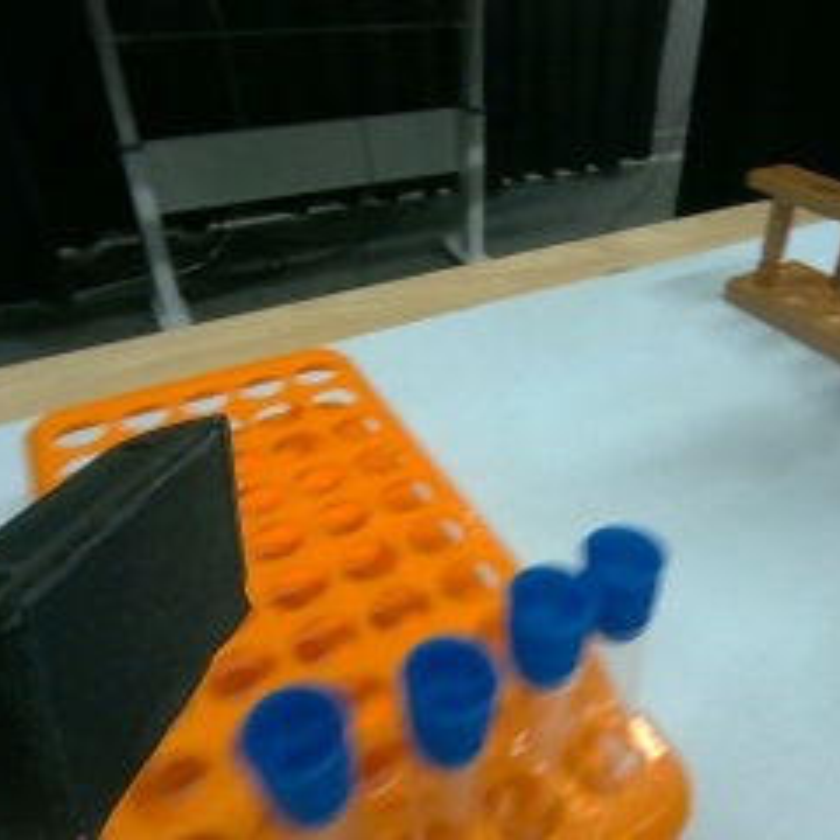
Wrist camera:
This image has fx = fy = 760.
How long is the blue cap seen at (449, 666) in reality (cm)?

2.1 cm

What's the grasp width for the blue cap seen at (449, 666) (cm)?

1.4 cm

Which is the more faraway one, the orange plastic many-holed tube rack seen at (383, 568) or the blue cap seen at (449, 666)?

the orange plastic many-holed tube rack

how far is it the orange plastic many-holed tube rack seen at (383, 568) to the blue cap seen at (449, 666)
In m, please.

0.116 m

